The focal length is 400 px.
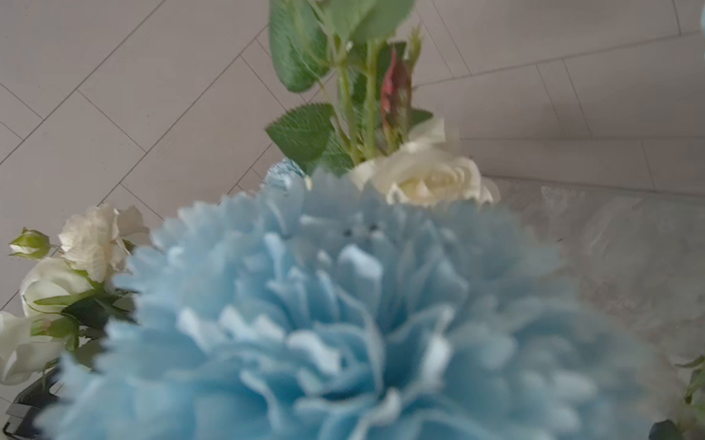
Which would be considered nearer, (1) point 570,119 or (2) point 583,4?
(2) point 583,4

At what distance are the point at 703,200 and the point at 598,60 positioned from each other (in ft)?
0.673

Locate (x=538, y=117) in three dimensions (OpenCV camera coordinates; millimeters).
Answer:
(272, -138, 595)

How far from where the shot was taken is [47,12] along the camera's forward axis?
1.823 ft

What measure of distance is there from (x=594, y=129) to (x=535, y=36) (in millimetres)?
142

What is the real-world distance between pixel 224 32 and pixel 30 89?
0.279 m

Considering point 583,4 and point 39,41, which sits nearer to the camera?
point 583,4

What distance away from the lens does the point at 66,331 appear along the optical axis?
30.2cm

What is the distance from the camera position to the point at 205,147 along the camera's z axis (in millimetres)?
673

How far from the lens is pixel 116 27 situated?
0.592m

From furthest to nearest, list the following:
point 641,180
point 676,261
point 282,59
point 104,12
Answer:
point 104,12 > point 641,180 > point 676,261 > point 282,59

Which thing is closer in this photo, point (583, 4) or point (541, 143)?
point (583, 4)

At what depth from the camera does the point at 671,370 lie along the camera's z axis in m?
0.400

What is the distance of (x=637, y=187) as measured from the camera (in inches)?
21.74

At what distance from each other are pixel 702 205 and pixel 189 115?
2.356 ft

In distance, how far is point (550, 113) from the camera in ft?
1.882

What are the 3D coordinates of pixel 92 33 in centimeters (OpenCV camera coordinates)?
(-37.1, -24.7, 58.1)

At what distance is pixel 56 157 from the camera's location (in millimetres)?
585

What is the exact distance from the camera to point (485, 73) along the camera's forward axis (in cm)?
60.7

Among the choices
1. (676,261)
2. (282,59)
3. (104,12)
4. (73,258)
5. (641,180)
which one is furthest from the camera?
(104,12)

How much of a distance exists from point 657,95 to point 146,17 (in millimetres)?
679

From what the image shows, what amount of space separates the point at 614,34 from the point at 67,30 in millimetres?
692

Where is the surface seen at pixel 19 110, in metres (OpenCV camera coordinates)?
(-0.459, -0.140, 0.559)
